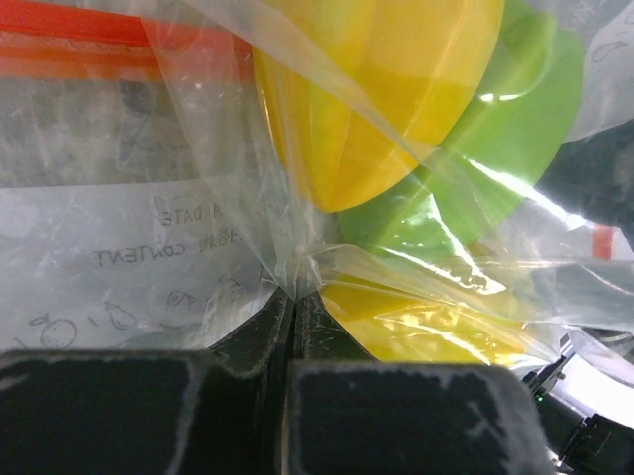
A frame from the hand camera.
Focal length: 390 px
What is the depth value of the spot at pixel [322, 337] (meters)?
Roughly 0.089 m
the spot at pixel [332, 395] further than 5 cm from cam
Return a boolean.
False
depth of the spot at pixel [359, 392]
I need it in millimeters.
Roughly 33 mm
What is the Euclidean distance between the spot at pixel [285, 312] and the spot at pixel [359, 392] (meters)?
Roughly 0.076 m
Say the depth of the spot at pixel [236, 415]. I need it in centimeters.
Roughly 5.0 cm
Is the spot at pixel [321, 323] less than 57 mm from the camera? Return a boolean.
False
